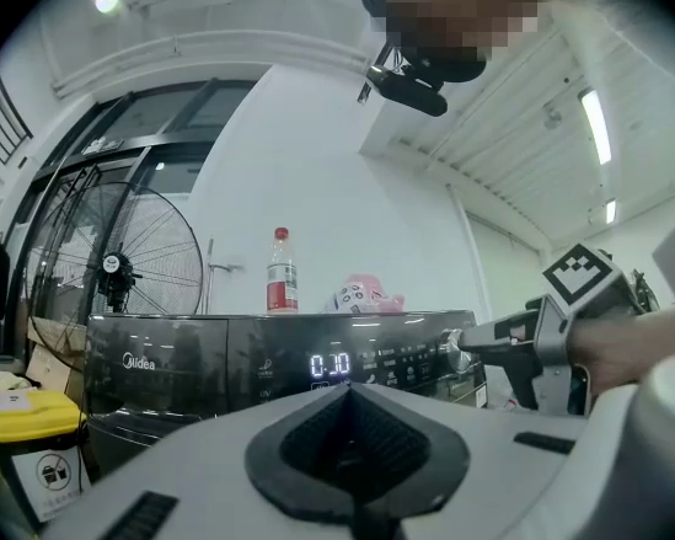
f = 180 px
display (x, y) ... (330, 365)
pink toy position in the image ... (360, 297)
dial (x, y) ... (453, 348)
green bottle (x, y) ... not in frame
bottle in frame ... 1
